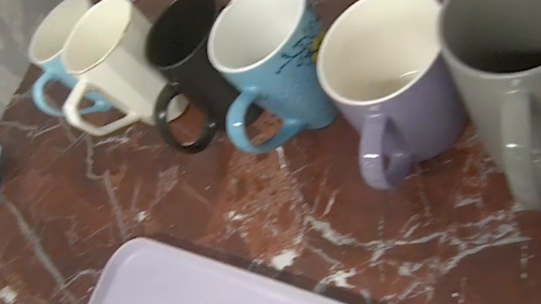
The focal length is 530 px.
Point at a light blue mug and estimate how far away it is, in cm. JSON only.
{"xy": [258, 71], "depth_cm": 36.9}
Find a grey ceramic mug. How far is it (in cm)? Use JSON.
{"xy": [525, 31], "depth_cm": 31.7}
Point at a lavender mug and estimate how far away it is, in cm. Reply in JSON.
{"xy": [384, 74], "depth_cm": 40.3}
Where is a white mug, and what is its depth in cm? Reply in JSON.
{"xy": [106, 64], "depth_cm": 46.7}
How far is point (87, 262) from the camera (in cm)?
52.2
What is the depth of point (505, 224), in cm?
33.7
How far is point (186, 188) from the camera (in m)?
0.500
